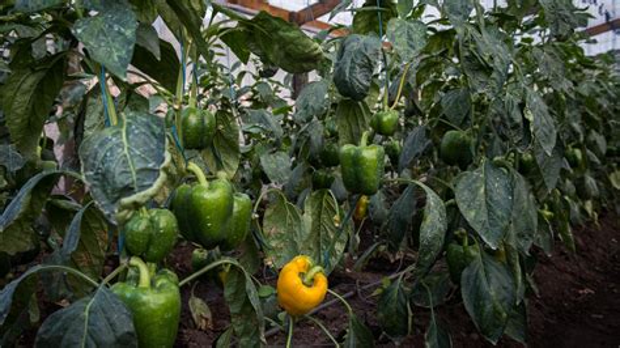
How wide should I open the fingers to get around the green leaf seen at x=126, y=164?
10.2 cm
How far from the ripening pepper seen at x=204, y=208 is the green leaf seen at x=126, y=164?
17.7 cm
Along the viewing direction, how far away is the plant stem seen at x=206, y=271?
109.4 cm
